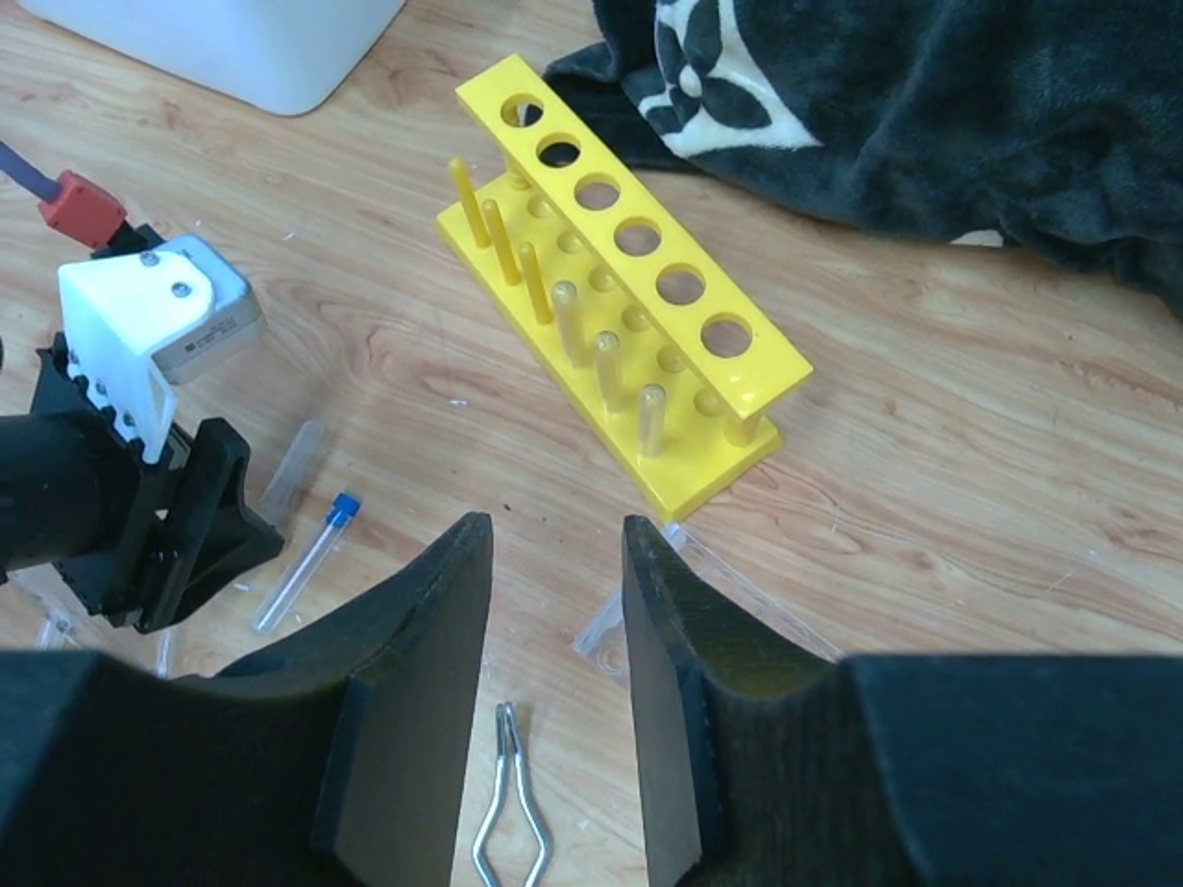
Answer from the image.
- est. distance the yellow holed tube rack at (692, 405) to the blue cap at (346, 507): 0.193 metres
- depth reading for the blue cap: 0.387 metres
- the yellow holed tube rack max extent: 0.246 metres
